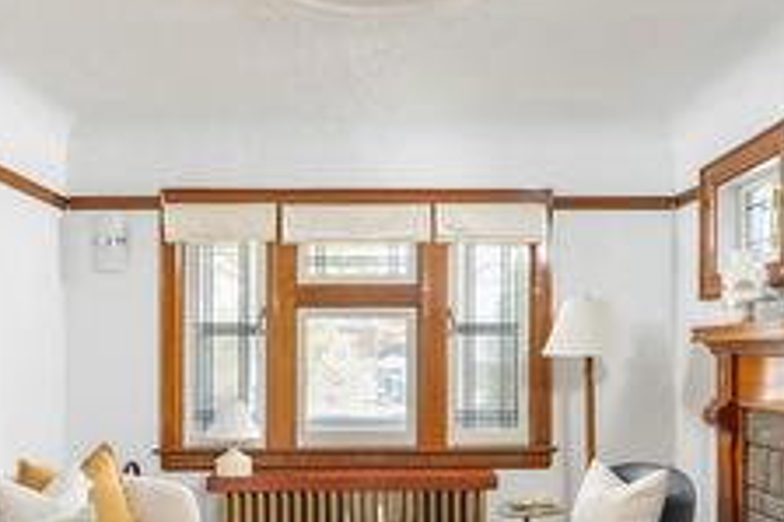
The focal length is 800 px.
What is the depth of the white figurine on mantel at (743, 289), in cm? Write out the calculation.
Endpoints: (743, 250), (743, 319)
Actual size ≈ 28.6 cm
Size in pixels = 319 − 250 = 69 px
Distance from the camera = focal length × actual size / size in pixels = 800 × 28.6 / 69 = 331.6 cm
